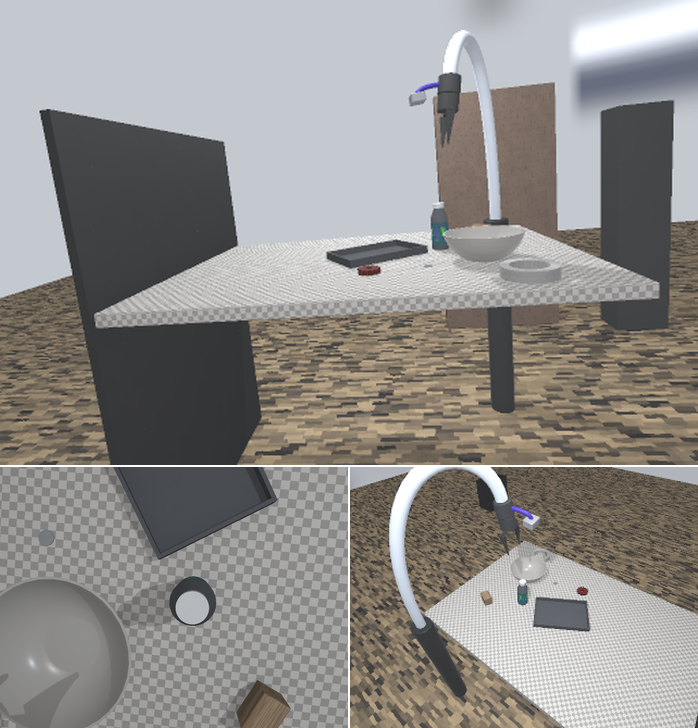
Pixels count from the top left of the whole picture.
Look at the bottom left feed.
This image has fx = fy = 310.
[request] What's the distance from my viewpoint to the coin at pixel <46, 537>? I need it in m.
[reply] 0.411 m
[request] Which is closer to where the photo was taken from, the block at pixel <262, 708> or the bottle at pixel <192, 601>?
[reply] the bottle
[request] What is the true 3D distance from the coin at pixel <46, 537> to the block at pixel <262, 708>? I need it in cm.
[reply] 35.0 cm
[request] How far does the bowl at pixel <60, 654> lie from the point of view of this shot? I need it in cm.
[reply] 42.4 cm
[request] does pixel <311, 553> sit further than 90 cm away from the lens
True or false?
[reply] false
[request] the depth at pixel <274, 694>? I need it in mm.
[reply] 393 mm
